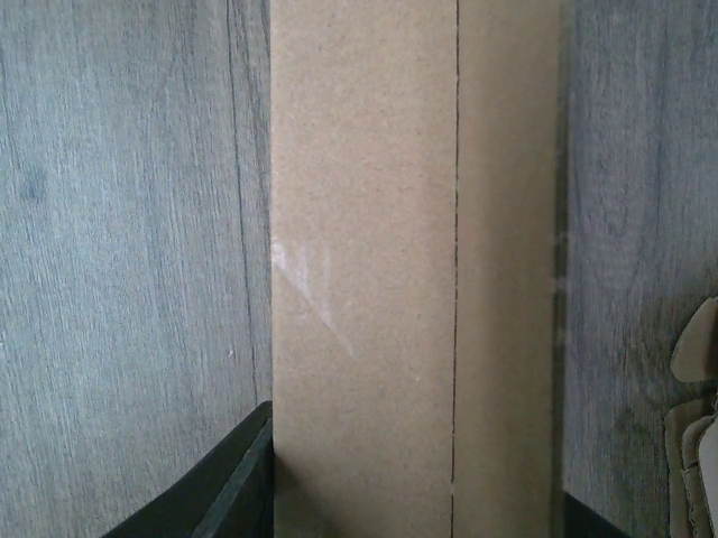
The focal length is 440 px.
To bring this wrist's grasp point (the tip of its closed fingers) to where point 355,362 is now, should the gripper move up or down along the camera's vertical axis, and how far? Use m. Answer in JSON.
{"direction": "up", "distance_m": 0.019}

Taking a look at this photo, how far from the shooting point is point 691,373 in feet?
0.79

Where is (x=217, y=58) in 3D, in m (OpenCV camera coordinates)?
(-0.065, -0.098, 0.202)

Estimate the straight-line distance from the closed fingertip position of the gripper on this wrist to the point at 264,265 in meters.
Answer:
0.13

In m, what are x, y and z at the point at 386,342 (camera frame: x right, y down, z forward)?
(0.005, 0.012, 0.071)

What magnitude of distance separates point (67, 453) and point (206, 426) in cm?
6.5

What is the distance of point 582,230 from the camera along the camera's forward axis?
233 mm

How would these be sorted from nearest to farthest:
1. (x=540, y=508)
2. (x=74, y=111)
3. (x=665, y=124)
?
(x=540, y=508), (x=74, y=111), (x=665, y=124)

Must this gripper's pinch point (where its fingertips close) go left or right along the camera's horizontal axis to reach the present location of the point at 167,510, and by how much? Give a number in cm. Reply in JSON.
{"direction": "left", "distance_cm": 2.5}

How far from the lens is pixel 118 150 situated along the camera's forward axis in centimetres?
19.9

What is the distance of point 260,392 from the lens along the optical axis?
0.709 feet

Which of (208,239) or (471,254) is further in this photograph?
(208,239)

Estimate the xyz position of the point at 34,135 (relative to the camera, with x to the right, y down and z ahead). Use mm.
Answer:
(-145, -60, 194)

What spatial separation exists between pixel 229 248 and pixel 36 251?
0.283ft

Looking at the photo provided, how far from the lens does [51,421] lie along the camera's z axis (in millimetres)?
204

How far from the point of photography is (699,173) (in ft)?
0.79

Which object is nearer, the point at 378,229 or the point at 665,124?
the point at 378,229

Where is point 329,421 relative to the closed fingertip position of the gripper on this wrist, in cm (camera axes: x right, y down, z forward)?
(-0.6, -0.9, -2.3)

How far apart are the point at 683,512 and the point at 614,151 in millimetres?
201

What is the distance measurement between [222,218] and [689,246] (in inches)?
9.96

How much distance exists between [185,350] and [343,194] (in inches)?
6.68

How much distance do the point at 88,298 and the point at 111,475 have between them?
0.09 meters

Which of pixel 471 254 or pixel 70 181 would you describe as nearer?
pixel 471 254

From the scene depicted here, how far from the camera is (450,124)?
6.8 centimetres

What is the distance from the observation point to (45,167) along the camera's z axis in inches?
7.70

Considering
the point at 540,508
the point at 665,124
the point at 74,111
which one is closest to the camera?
the point at 540,508

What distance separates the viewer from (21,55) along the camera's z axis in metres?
0.19
